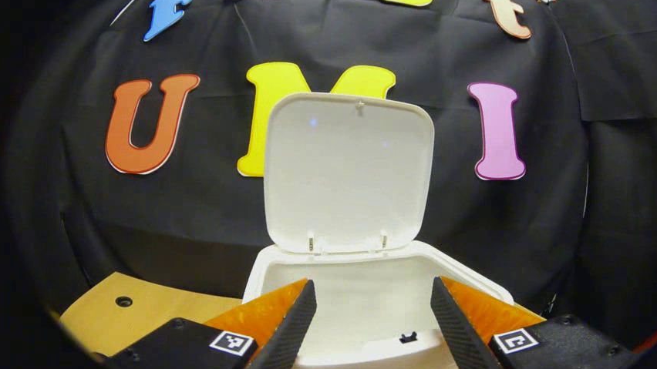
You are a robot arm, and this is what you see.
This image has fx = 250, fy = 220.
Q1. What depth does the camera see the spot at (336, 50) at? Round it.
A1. ~48 cm

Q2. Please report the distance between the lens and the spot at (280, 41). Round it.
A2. ~48 cm

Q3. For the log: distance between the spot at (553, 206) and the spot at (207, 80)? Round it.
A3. ~97 cm

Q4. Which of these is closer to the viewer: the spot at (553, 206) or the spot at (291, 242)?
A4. the spot at (291, 242)

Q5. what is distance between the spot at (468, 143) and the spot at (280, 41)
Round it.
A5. ~53 cm

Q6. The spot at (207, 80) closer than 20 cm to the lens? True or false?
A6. false

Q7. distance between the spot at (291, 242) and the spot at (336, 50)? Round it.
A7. ~46 cm

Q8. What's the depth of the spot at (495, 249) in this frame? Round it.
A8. ~52 cm

